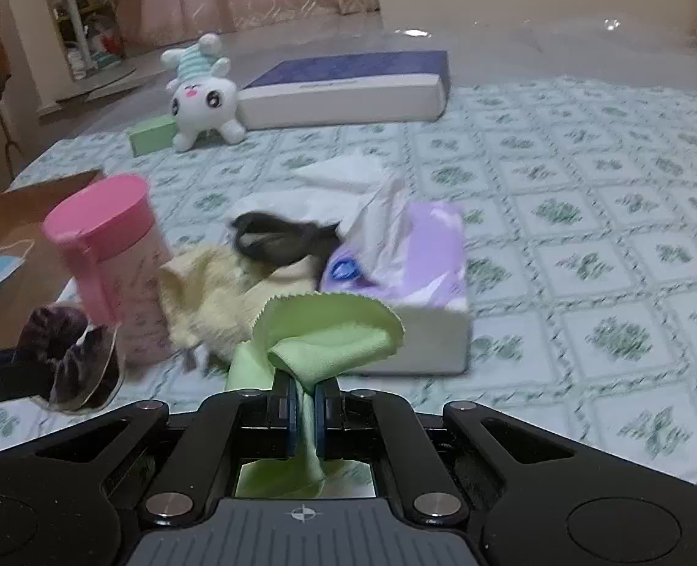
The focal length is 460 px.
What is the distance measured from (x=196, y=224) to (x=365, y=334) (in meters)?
0.43

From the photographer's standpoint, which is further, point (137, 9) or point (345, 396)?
point (137, 9)

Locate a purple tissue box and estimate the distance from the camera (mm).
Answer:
[417,281], 282 mm

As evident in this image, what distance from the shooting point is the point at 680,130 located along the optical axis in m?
0.55

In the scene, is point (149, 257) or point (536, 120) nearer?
point (149, 257)

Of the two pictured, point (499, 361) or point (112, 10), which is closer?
point (499, 361)

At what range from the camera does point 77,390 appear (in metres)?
0.21

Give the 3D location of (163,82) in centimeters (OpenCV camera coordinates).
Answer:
(-54.6, -59.9, 119.0)

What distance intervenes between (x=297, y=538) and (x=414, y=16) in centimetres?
156.7

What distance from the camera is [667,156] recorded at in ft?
1.62

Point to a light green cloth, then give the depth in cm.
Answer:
(325,336), 14.1 cm

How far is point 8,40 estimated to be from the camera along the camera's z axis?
4.304 feet

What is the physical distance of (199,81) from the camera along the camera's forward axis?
0.66 meters

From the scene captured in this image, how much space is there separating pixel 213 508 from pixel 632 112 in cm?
80.1

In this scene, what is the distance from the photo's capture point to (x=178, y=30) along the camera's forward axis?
2.04 m

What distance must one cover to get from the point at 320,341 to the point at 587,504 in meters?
0.10

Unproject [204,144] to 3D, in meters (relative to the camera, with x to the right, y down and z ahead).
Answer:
(-0.243, -0.236, 0.727)

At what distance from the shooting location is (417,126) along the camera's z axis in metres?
0.65

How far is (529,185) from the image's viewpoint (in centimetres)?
47.9
